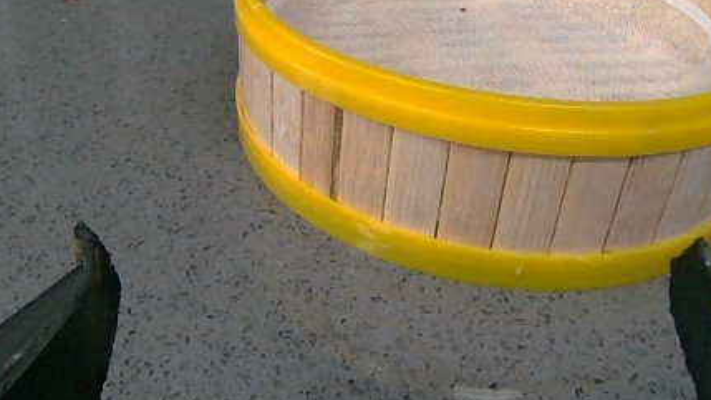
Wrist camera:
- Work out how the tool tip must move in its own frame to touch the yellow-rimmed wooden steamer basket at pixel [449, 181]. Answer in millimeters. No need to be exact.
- right 27 mm, down 40 mm and forward 86 mm
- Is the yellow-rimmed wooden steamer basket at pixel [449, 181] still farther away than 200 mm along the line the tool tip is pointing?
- nope
